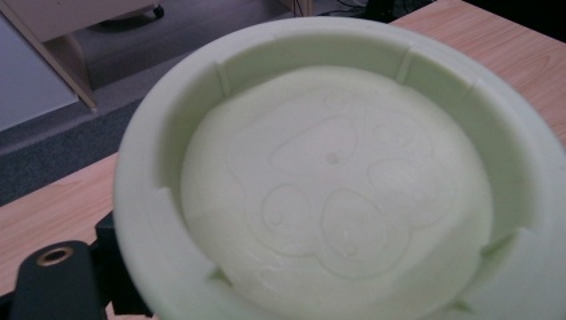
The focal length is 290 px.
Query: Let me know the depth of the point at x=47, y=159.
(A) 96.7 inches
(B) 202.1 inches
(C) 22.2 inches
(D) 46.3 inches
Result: D
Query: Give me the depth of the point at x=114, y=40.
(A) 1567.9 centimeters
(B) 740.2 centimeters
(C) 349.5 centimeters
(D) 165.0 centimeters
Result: D
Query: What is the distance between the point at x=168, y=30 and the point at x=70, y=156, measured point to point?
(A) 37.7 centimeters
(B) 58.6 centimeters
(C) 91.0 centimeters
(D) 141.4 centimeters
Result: C
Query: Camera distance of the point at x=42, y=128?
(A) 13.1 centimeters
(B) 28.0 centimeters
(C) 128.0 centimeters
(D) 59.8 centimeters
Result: C
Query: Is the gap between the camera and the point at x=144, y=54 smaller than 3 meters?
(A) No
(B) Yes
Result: B
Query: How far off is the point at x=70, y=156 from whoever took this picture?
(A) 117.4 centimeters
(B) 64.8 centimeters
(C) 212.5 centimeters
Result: A
